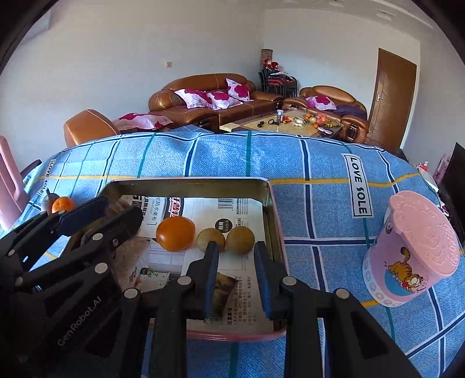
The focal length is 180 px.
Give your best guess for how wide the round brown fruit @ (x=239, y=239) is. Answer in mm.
26

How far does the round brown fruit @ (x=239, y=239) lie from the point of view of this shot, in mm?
159

